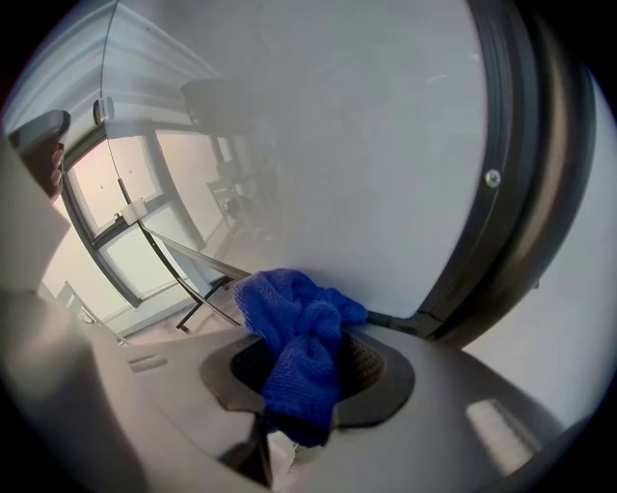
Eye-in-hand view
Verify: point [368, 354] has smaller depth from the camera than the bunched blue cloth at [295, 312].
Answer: Yes.
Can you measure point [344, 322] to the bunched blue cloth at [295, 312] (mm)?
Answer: 36
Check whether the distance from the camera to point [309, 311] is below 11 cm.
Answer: Yes.
